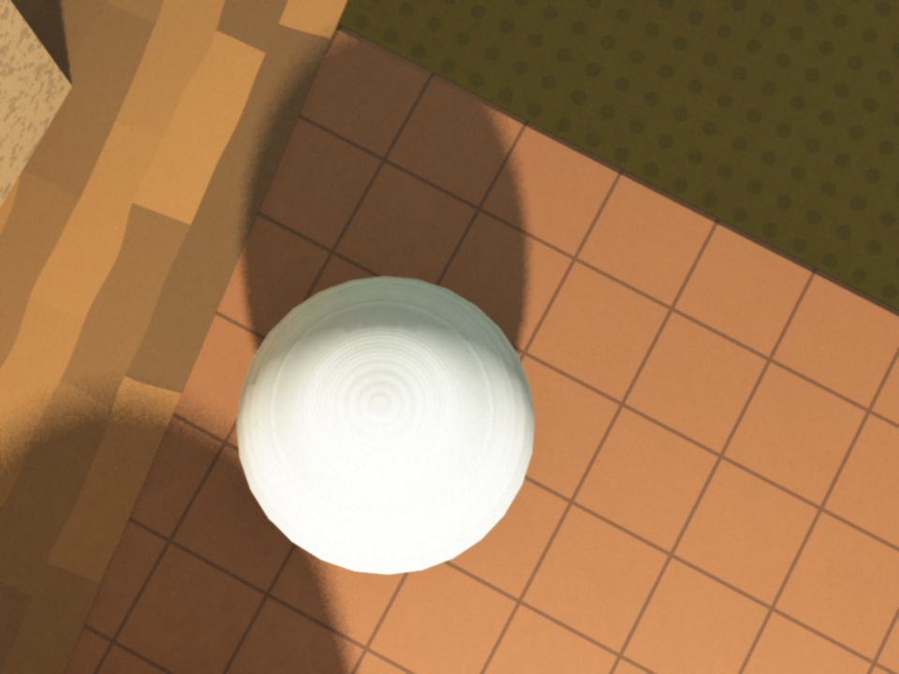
Check whether the distance from the camera to the point at <488, 344> is below 42 cm. Answer yes or no. Answer: Yes
How much distance lies between the ball @ <385, 425> and the point at <488, 344>, point to point? Measure in cm. Leave out the unit. Answer: 2.7
The ball @ <385, 425> is less than 20 cm from camera, true? Answer yes or no. Answer: No
Is the point at <495, 65> nearer the camera than the point at <370, 285> is? Answer yes or no. Answer: No
What's the depth of the point at <259, 326> in this frame? Measure in cm. Leave out the unit. Answer: 32.9
